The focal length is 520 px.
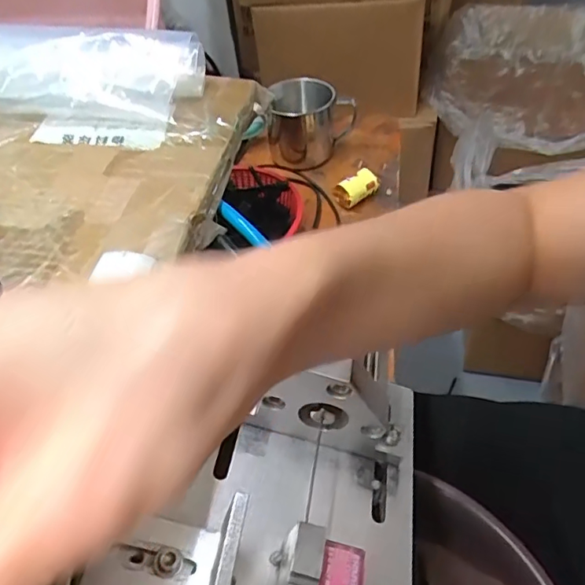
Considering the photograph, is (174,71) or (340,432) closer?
(340,432)

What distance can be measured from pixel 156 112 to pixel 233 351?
26.4 centimetres

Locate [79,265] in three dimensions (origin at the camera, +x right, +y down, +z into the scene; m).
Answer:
(-0.103, -0.013, 0.248)

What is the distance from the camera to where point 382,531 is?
275mm

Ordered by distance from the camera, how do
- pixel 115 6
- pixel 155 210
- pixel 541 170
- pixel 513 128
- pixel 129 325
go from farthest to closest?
pixel 513 128 > pixel 541 170 > pixel 115 6 > pixel 155 210 > pixel 129 325

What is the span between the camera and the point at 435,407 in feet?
1.744

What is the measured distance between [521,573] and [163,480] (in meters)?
0.465

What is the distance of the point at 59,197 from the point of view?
0.943 feet

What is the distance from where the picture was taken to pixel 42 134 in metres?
0.328

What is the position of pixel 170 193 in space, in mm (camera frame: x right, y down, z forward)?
(-67, -55, 283)

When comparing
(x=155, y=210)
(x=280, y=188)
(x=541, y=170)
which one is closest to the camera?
(x=155, y=210)

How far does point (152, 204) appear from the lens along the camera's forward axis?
0.278 metres

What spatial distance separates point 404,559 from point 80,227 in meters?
0.240

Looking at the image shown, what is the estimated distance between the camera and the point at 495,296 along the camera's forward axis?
0.821ft

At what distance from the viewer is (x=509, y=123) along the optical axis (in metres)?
1.471

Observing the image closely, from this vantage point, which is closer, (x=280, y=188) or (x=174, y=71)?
(x=174, y=71)

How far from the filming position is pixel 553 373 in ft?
3.016

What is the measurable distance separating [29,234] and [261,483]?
7.00 inches

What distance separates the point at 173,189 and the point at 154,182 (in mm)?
15

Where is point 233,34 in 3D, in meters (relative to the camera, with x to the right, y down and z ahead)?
(-0.203, -0.882, 1.761)

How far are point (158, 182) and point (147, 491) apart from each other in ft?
0.741

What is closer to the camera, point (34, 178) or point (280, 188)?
point (34, 178)

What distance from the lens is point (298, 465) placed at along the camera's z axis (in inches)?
11.22
